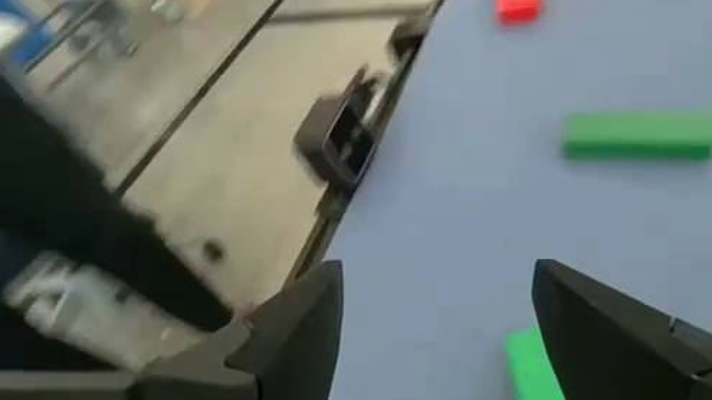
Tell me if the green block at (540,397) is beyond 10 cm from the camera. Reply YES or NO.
YES

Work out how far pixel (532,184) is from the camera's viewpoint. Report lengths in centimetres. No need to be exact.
26 cm

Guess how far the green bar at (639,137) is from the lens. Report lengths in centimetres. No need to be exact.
24 cm

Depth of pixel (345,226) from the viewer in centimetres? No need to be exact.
30 cm

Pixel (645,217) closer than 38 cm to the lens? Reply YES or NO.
YES

